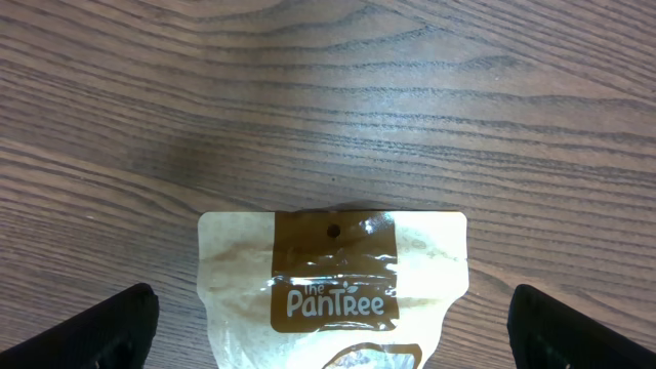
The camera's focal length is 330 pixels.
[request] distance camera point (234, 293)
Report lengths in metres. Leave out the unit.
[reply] 0.200
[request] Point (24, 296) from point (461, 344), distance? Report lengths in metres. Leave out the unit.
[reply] 0.273
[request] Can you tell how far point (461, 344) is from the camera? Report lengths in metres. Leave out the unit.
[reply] 0.220
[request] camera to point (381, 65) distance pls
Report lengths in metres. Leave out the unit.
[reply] 0.180
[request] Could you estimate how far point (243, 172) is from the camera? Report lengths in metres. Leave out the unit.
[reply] 0.188
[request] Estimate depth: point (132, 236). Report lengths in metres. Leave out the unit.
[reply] 0.191
